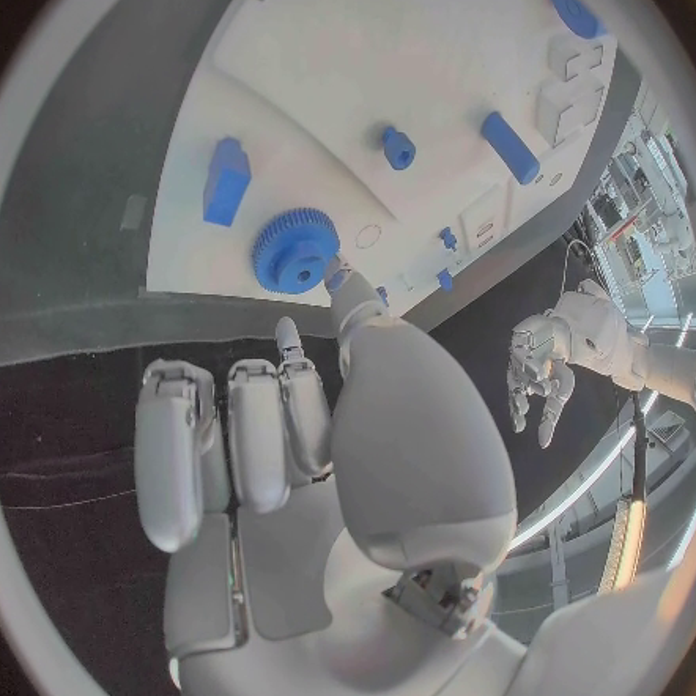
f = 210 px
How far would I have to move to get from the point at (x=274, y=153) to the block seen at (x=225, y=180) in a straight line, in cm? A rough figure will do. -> 4 cm or so.
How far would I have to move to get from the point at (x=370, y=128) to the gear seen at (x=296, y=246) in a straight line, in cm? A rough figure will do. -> 7 cm or so.
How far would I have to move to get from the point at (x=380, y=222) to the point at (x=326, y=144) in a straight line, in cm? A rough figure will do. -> 9 cm or so.
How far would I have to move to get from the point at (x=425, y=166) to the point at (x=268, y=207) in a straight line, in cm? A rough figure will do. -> 10 cm or so.
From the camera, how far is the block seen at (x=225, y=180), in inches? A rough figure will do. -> 2 in or so.
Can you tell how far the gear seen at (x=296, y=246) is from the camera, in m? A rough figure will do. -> The gear seen at (x=296, y=246) sits about 0.12 m away.
